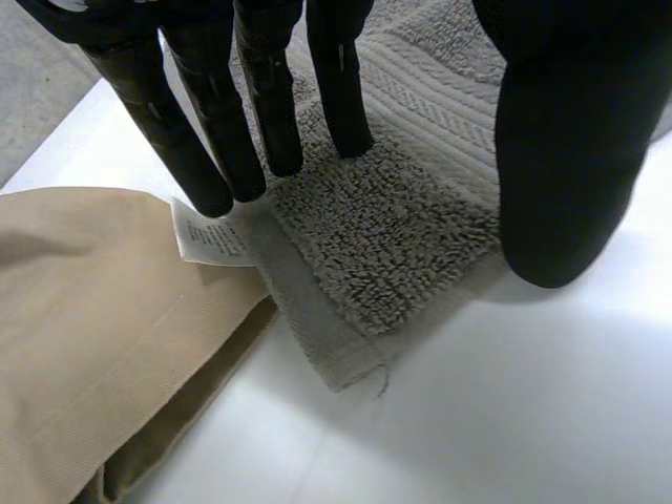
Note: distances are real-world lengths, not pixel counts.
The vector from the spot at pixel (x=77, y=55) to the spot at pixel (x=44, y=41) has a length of 3.3 cm.
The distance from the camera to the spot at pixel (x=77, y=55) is 47.9 cm.
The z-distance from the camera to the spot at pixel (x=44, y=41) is 45.1 cm.
